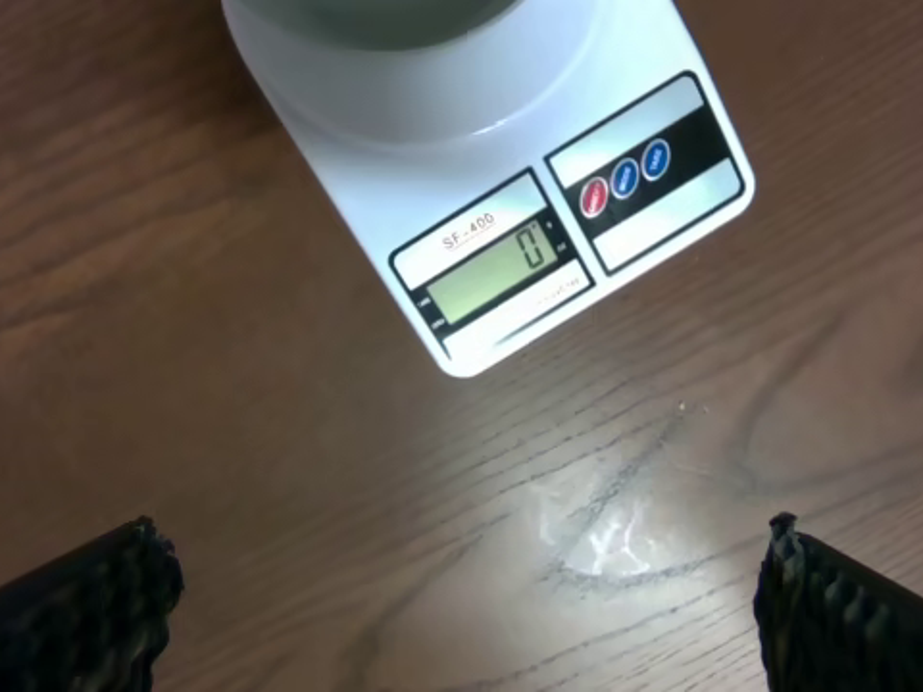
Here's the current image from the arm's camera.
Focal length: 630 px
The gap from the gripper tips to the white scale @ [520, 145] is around 186 millimeters.
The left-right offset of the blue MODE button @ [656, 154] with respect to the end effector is 74 millimeters right.
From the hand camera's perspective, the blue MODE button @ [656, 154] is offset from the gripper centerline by 31 millimeters up.
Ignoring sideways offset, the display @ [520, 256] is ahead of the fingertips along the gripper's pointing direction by 173 millimeters.
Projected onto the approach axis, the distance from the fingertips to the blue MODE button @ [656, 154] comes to 186 millimeters.
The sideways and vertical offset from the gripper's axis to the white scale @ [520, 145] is 19 millimeters right and 36 millimeters up.
